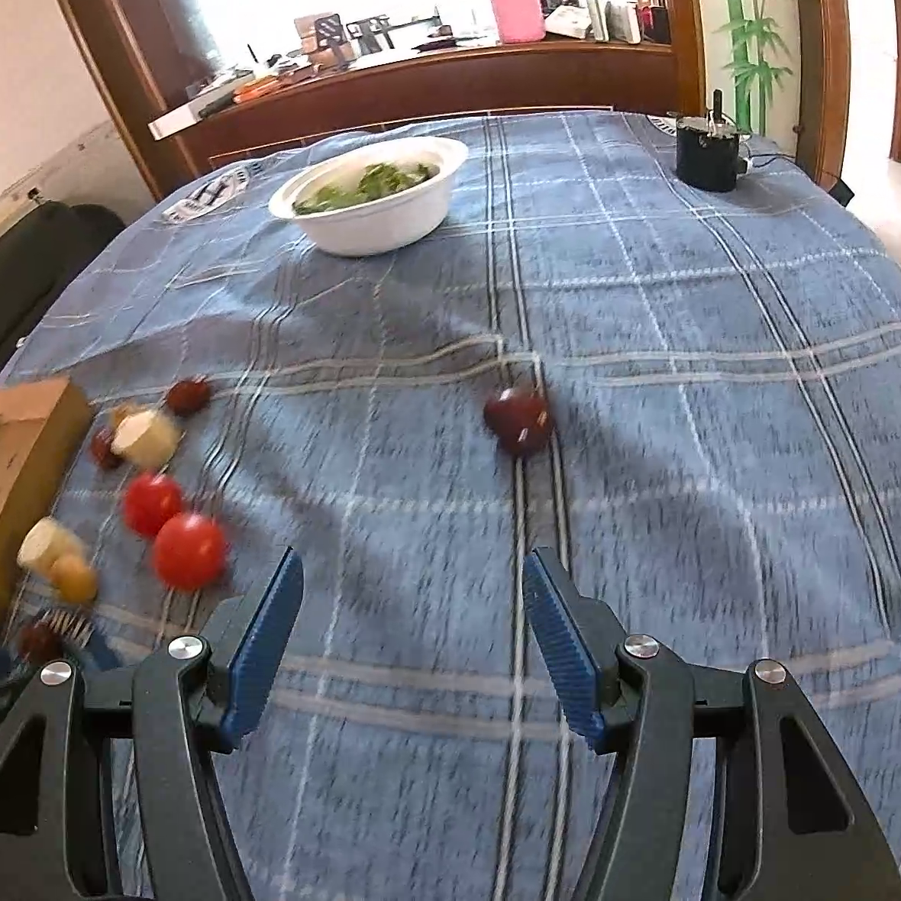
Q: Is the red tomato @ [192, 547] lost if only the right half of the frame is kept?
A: yes
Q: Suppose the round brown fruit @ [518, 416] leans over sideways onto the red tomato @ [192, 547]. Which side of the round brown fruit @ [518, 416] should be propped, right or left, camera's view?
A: left
